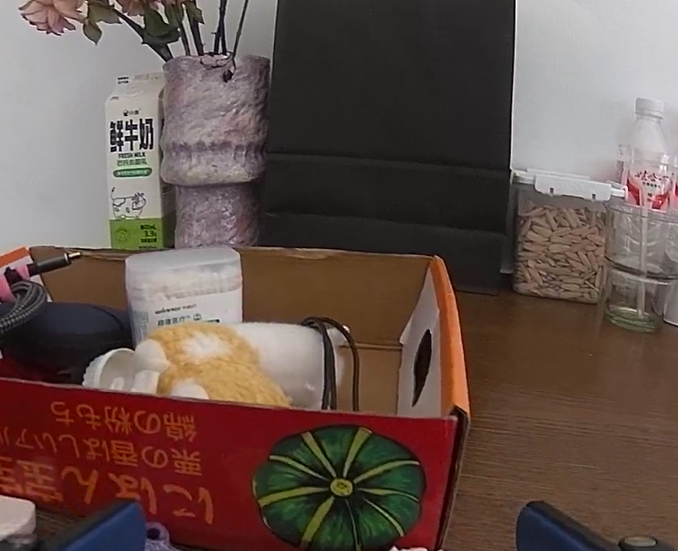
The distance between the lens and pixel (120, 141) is 0.669 meters.
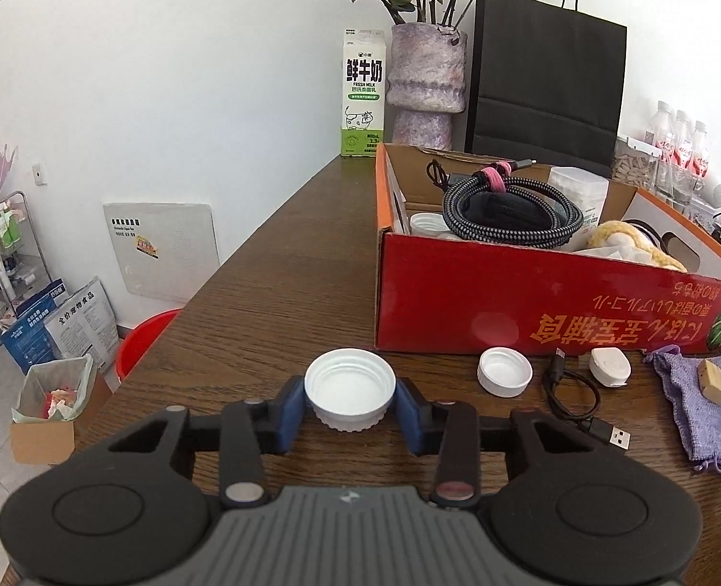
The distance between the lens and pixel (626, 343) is 0.186 meters.
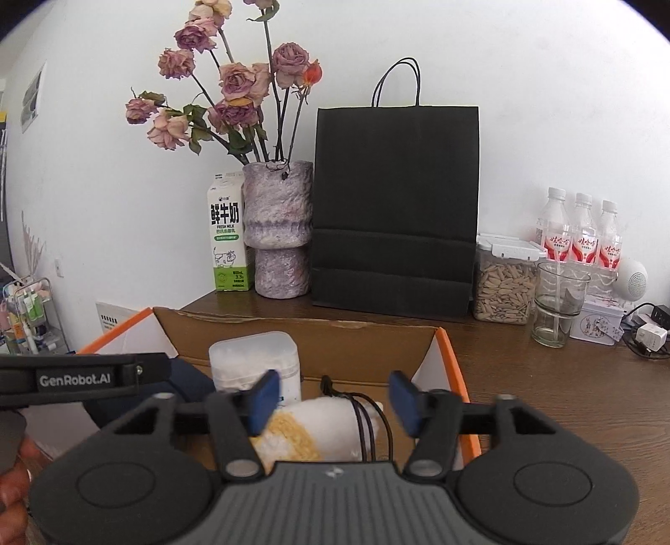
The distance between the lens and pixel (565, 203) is 0.422 meters.
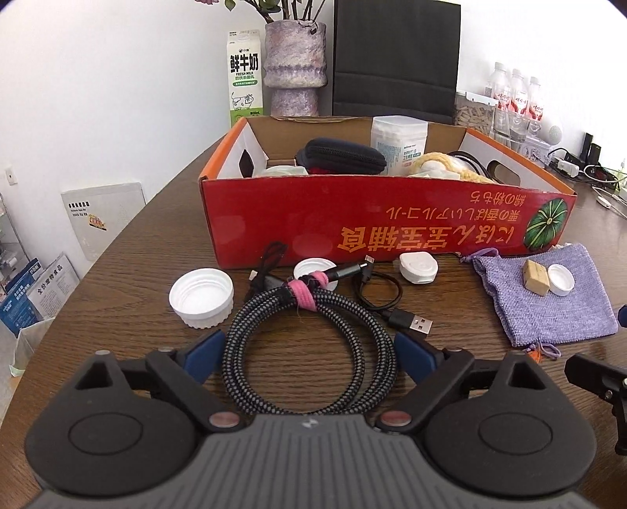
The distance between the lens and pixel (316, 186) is 0.172 meters.
